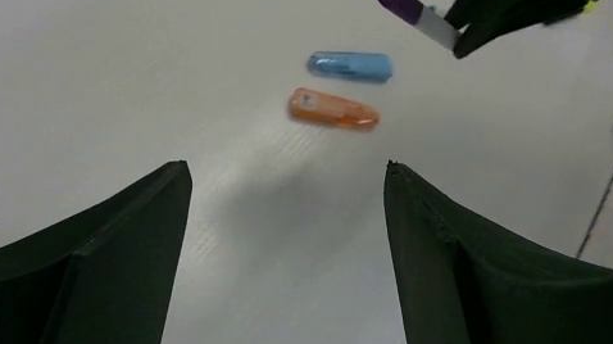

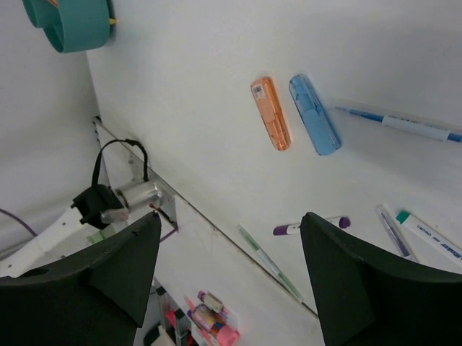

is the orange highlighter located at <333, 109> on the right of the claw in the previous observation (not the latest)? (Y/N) Y
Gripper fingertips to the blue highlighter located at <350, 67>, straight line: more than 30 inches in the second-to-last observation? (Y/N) N
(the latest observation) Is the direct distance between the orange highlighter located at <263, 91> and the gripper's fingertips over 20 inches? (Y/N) N
